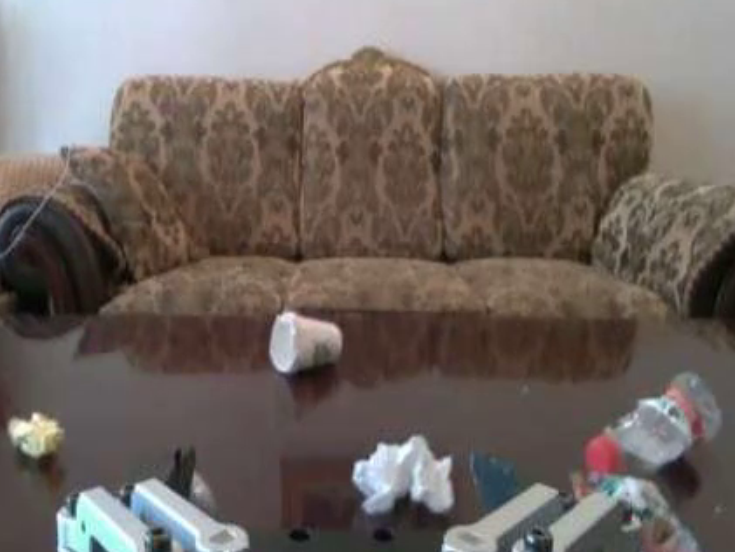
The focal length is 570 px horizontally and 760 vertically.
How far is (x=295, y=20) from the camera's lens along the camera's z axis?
7.555 feet

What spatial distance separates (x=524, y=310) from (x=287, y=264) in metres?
0.784

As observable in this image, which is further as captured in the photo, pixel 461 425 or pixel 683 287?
pixel 683 287

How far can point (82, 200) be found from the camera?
1.579 metres

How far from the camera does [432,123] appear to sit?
2.114 metres

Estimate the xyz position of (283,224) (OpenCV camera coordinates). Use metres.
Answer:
(-0.310, -0.142, 2.047)

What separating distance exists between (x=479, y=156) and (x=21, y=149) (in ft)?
6.266

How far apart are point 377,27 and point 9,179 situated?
1.466 m

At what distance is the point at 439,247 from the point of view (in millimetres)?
2078

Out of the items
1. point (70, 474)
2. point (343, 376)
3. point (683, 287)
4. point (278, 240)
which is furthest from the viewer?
point (278, 240)

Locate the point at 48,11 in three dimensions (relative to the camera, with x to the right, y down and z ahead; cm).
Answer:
(-134.6, -83.9, 223.3)

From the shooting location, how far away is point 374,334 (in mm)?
1027

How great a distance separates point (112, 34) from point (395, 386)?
2025 millimetres

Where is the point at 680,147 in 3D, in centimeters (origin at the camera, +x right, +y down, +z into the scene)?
(125.3, -39.0, 244.6)

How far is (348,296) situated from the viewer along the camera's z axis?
1535 millimetres

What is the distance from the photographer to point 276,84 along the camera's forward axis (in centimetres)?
210.6

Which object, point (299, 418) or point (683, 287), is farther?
point (683, 287)

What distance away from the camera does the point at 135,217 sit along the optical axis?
1.644 m

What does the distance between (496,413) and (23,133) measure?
2340 mm

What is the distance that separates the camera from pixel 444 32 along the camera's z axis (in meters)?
2.344

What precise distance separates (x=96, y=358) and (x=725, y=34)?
2519mm

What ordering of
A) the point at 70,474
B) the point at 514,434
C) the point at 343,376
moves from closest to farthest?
1. the point at 70,474
2. the point at 514,434
3. the point at 343,376

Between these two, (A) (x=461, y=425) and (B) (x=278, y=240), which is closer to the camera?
(A) (x=461, y=425)
